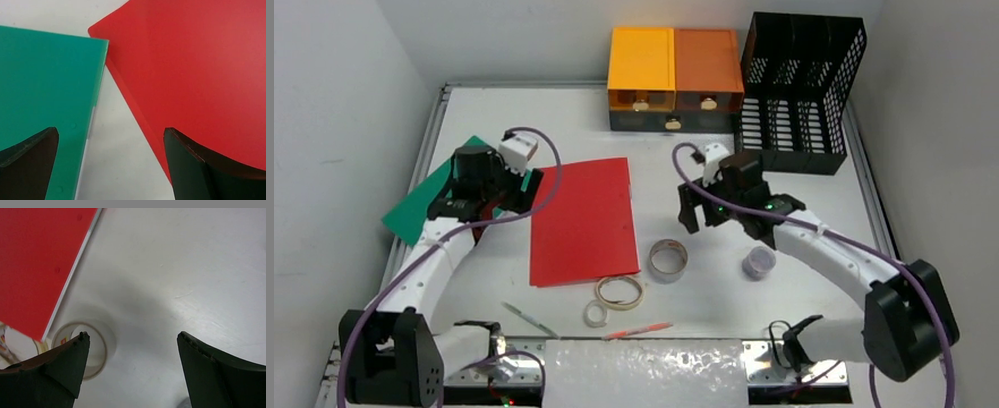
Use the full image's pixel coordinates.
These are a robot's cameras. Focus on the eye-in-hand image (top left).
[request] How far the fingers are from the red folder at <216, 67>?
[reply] Around 6.7 in.
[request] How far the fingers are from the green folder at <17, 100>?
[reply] Around 7.8 in.
